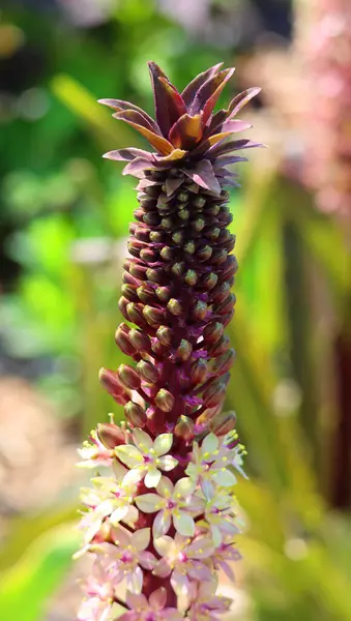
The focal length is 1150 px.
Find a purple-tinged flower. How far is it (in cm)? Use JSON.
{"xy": [128, 557], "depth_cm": 37.4}
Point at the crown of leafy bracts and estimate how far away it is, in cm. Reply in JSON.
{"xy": [186, 128], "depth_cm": 36.0}
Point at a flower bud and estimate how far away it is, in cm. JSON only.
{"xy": [113, 385], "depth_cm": 39.0}
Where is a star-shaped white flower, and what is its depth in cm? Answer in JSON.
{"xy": [172, 506], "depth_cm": 36.9}
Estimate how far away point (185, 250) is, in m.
0.368
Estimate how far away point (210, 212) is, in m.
0.370
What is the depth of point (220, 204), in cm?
37.3
